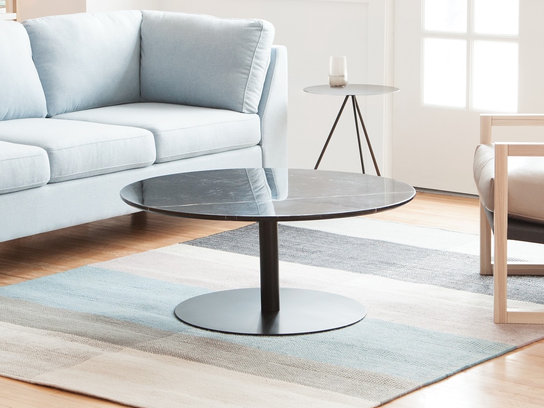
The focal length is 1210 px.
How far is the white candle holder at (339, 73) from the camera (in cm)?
522.7
